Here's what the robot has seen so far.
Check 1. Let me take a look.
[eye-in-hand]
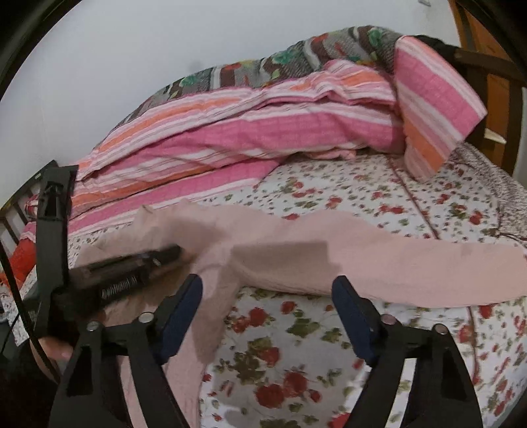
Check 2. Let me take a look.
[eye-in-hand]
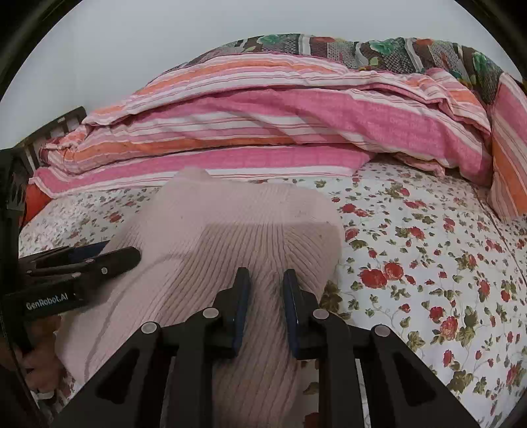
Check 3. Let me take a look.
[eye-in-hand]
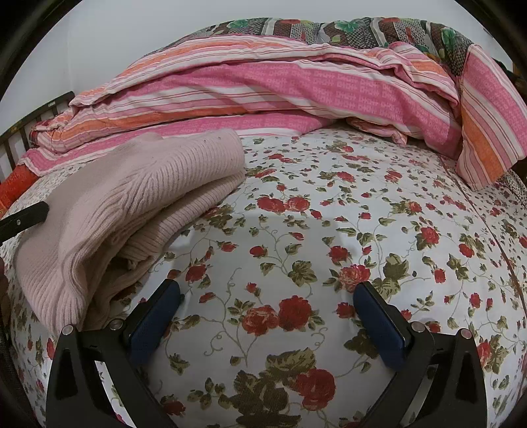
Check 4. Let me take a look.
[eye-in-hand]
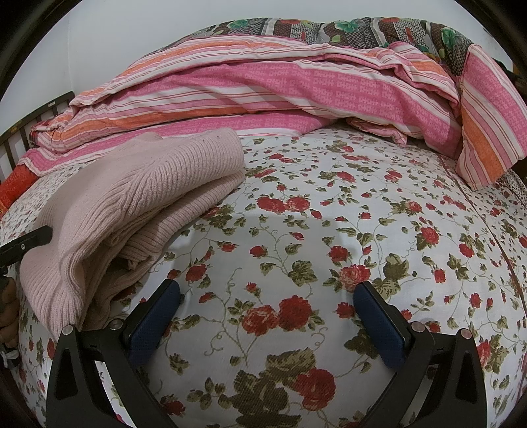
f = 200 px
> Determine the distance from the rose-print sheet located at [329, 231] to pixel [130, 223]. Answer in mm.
128
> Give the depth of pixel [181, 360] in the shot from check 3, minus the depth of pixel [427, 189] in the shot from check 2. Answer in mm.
-184
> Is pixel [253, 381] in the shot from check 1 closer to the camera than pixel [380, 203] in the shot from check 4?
yes
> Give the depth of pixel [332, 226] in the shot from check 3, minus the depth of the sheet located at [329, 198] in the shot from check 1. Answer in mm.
-169
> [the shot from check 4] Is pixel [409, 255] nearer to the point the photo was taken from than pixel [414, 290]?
no
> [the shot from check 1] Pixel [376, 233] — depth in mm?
203
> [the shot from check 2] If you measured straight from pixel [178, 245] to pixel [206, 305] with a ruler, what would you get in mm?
66
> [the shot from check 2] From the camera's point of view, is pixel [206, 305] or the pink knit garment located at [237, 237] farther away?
pink knit garment located at [237, 237]
